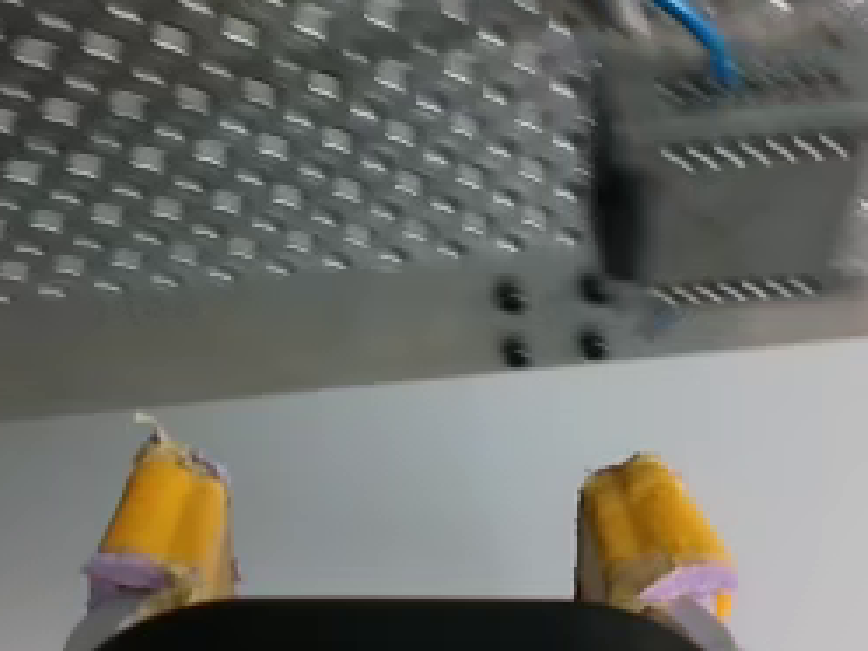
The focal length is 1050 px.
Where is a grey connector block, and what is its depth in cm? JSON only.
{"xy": [729, 166], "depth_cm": 16.8}
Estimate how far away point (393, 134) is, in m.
0.33
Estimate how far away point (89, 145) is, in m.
0.33
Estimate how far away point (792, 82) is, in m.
0.17
